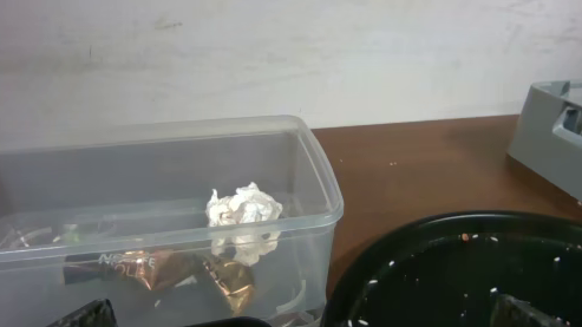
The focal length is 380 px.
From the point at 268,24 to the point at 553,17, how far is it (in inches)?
18.62

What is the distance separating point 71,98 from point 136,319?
0.413 metres

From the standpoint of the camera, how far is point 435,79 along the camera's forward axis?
64.3cm

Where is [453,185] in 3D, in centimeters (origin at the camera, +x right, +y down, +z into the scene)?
(20.8, 2.9, 47.8)

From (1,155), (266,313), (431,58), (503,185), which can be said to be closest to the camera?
(266,313)

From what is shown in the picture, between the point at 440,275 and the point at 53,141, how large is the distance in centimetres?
38.4

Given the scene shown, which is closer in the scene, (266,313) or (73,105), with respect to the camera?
(266,313)

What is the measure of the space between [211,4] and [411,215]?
386 mm

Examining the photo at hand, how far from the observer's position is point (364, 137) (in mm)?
616

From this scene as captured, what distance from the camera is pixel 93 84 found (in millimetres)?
564

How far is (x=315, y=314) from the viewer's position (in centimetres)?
28.9

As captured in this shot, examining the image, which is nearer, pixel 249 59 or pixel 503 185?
pixel 503 185

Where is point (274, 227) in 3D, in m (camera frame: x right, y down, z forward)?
(-0.010, 0.040, 0.236)

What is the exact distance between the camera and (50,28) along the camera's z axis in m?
0.523

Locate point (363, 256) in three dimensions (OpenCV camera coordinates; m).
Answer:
(0.064, 0.082, 0.332)

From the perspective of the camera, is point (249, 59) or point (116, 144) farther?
point (249, 59)

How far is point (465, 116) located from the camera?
0.686m

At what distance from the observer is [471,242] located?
37.0cm

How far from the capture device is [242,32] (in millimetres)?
562

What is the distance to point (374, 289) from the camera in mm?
318

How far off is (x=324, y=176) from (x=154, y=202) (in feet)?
0.715

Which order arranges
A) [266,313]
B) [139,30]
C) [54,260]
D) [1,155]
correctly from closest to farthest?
[54,260], [266,313], [1,155], [139,30]

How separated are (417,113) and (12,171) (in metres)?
0.577
